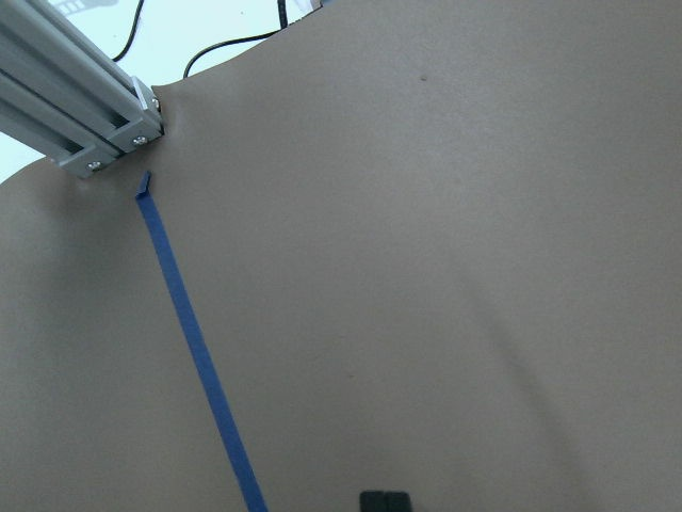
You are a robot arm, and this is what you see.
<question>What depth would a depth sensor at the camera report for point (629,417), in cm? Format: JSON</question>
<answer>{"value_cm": 23.9}</answer>
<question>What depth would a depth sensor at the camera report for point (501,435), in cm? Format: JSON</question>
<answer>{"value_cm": 24.8}</answer>
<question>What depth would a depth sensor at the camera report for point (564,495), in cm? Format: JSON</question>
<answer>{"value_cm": 23.8}</answer>
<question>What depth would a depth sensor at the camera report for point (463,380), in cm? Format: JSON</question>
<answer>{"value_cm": 25.7}</answer>
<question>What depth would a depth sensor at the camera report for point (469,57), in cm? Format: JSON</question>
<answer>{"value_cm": 29.6}</answer>
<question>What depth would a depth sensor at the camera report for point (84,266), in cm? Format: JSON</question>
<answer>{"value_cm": 31.1}</answer>
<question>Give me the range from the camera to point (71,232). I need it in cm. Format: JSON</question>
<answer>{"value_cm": 31.7}</answer>
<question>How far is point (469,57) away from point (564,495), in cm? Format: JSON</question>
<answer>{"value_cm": 24.4}</answer>
